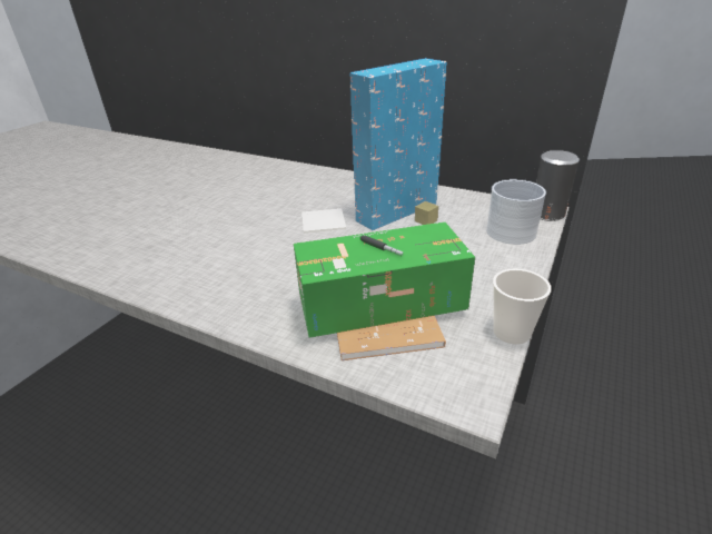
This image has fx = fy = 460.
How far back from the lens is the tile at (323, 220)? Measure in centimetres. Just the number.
92.1

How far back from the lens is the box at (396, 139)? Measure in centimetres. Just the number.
82.7

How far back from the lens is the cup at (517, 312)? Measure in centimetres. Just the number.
57.8

